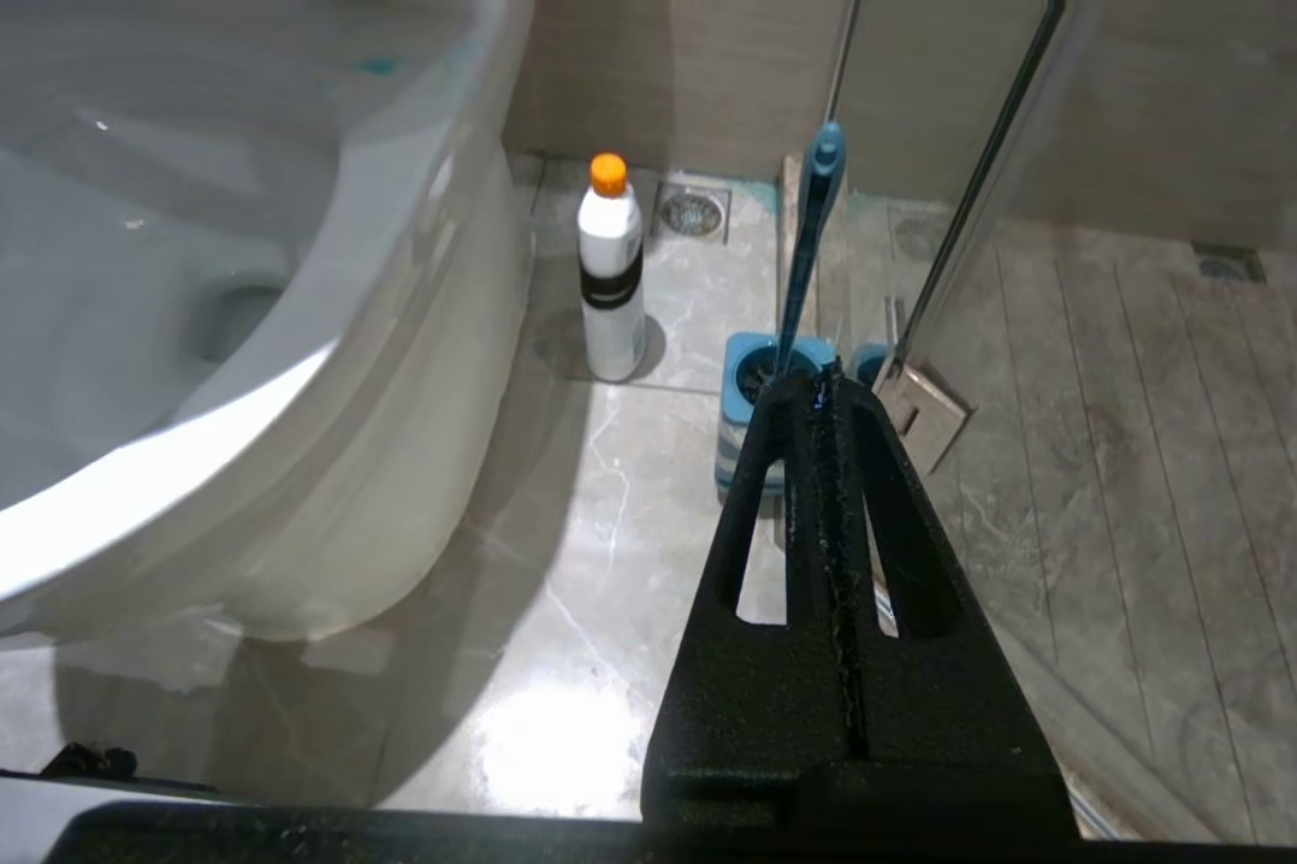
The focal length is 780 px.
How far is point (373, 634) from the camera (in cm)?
71.3
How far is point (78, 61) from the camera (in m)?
0.529
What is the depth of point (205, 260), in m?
0.626
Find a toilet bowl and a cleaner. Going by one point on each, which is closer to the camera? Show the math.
Toilet bowl: at (247, 232), depth ≈ 62.1 cm
Cleaner: at (610, 250), depth ≈ 71.8 cm
Comparison: 62.1 < 71.8
Closer: toilet bowl
